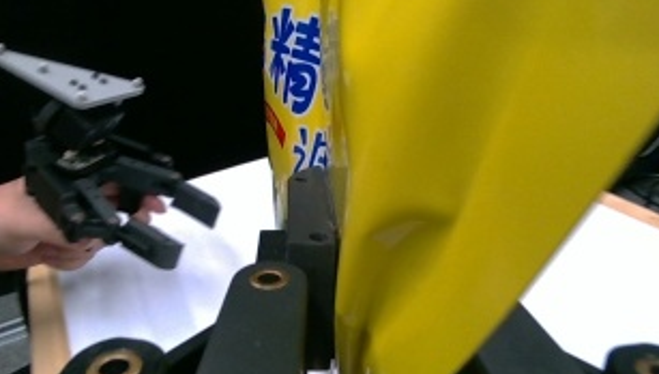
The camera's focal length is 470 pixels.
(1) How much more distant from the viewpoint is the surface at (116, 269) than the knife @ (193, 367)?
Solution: No knife in view, so I can't say.
(2) How much distance separates the camera from the surface at (59, 181)?
Solution: 0.276 meters
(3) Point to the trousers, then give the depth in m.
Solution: I don't see any trousers in this image.
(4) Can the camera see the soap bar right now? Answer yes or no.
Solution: no
(5) Where in the image can you see the pouch?
Solution: (488, 125)
(6) Checking: how far is the surface at (144, 349) from my camera right now?
Solution: 0.061 meters
